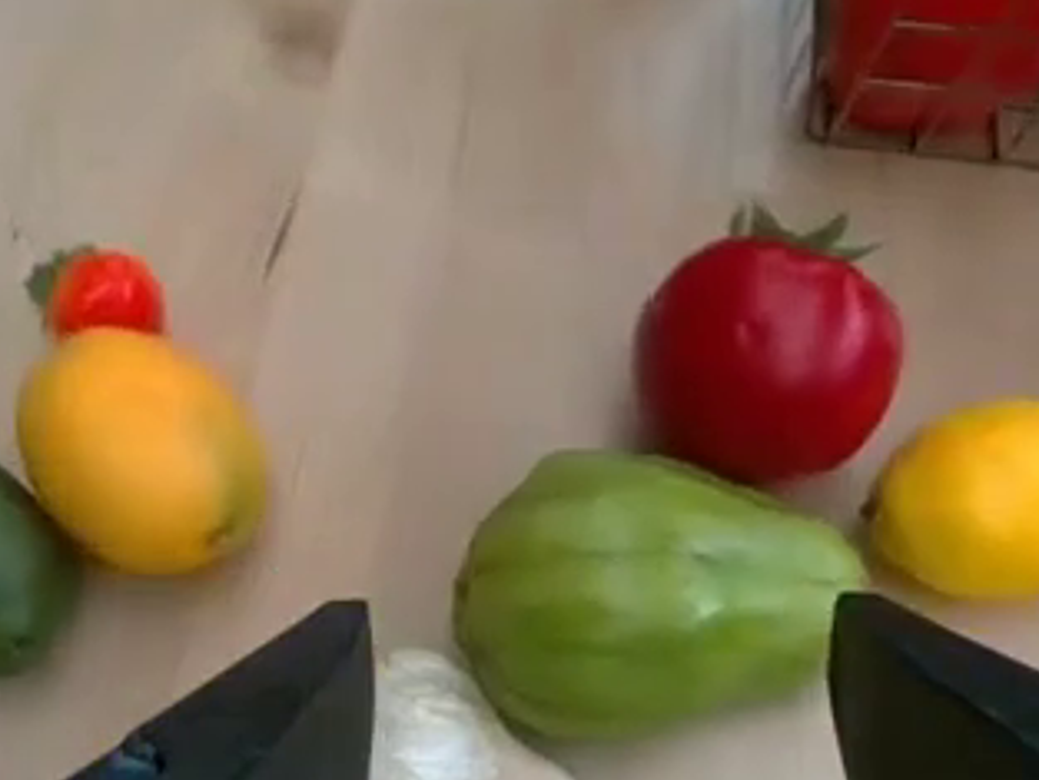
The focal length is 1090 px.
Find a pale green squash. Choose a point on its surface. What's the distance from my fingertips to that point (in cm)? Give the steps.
Where the fingertips would meet: pixel (598, 668), depth ≈ 10.9 cm
Pale green squash: pixel (642, 589), depth ≈ 24.4 cm
Ahead = object depth - fingertip depth = 24.4 - 10.9 = 13.5 cm
Right of the fingertips ≈ 2.3 cm
Down from the fingertips ≈ 0.5 cm
Distance = sqrt(ahead^2 + right^2 + down^2) = sqrt(13.5^2 + 2.3^2 + 0.5^2) = 13.7 cm
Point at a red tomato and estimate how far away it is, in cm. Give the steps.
Position in the image: (765, 350)
Edges: (639, 332), (900, 363)
Apparent size = sqrt((900 - 639)^2 + (363 - 332)^2) = 263 px
True size ≈ 6.6 cm
Depth = focal length * true size / apparent size = 1090 * 6.6 / 263 = 27.4 cm
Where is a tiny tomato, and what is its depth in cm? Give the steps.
Position in the image: (104, 290)
Edges: (31, 293), (161, 288)
Apparent size = sqrt((161 - 31)^2 + (293 - 288)^2) = 130 px
True size ≈ 3.9 cm
Depth = focal length * true size / apparent size = 1090 * 3.9 / 130 = 32.7 cm
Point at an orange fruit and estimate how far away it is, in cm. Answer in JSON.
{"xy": [137, 453], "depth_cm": 26.4}
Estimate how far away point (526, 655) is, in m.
0.246
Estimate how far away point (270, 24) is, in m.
0.395
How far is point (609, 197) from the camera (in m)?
0.360
